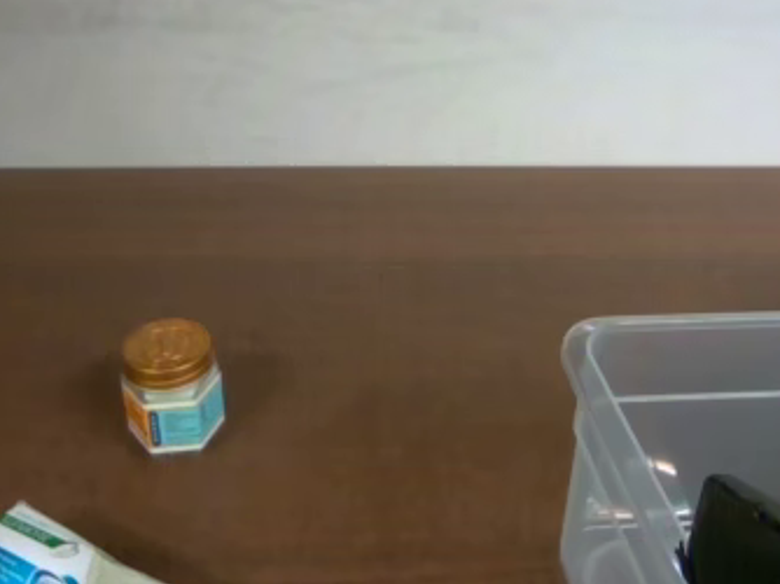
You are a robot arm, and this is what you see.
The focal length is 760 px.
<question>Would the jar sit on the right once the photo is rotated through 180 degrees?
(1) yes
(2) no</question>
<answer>(1)</answer>
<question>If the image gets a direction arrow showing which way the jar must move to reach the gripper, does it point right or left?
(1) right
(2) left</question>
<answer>(1)</answer>
